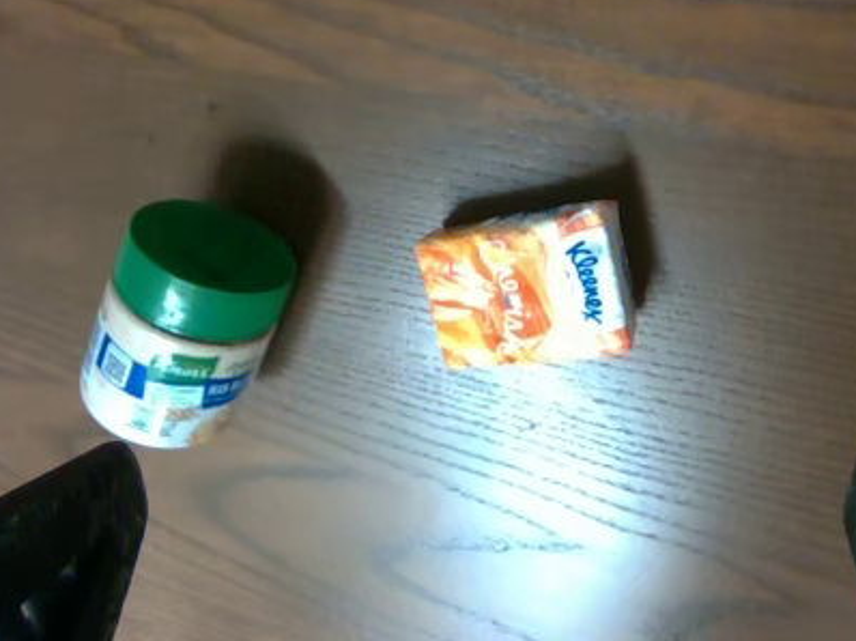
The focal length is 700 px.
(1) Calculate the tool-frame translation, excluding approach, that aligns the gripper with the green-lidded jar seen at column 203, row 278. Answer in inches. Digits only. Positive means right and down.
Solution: -4.1, 1.8
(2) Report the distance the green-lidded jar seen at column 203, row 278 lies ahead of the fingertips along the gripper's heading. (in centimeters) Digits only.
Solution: 15.6
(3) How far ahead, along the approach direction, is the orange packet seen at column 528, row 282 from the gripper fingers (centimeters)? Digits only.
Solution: 14.6
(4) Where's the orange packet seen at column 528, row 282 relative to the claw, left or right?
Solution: right
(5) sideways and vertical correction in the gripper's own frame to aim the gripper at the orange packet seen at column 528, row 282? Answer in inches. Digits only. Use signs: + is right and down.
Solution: 0.5, 1.6
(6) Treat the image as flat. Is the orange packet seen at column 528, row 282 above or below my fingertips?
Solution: above
